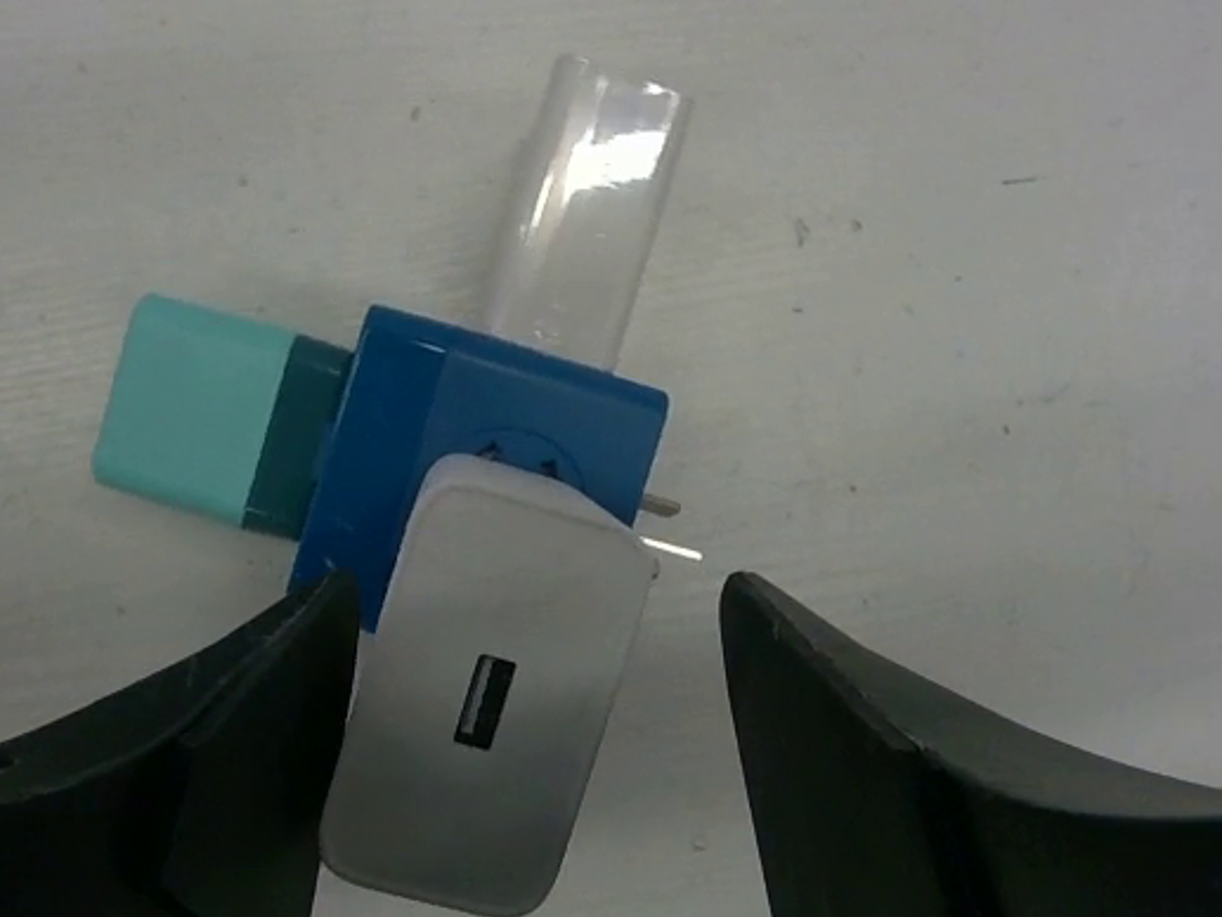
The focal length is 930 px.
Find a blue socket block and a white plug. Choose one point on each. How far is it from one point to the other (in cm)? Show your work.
Blue socket block: pixel (438, 388), depth ≈ 16.5 cm
White plug: pixel (521, 584), depth ≈ 11.7 cm
Offset in the image plane ≈ 3.4 cm
Depth offset = 16.5 - 11.7 = 4.8 cm
Distance = √(offset in the image plane² + depth offset²) = √(3.4² + 4.8²) = 5.9 cm
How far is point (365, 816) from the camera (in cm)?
11.6
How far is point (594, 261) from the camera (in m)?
0.23
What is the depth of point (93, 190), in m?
0.21
